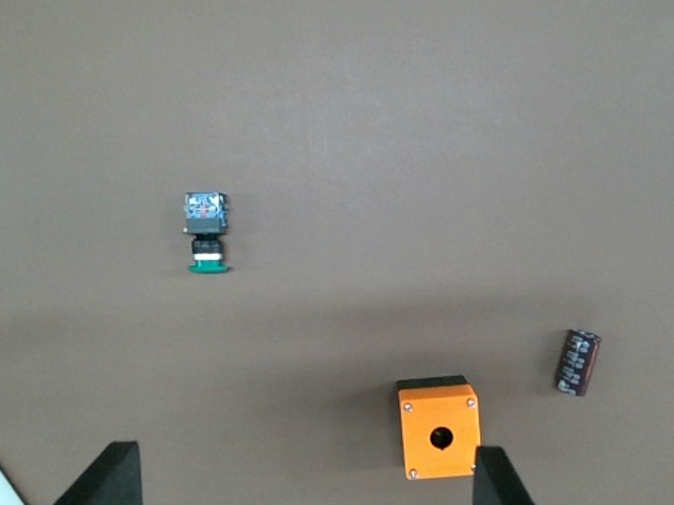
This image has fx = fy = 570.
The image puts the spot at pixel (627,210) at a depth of 56 centimeters.
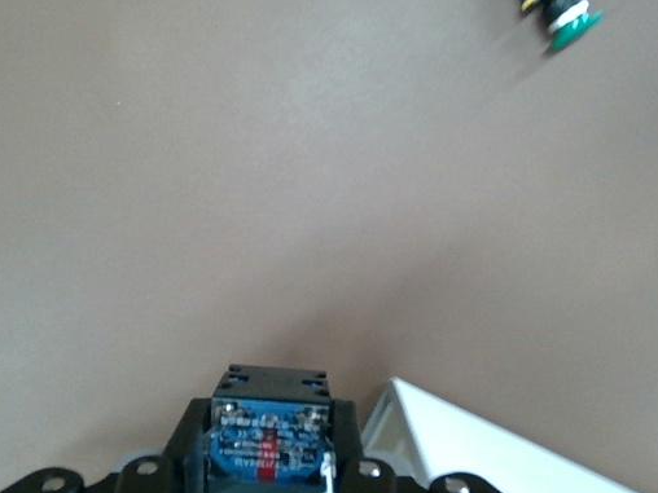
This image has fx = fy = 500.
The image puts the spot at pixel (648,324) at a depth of 44 centimeters.
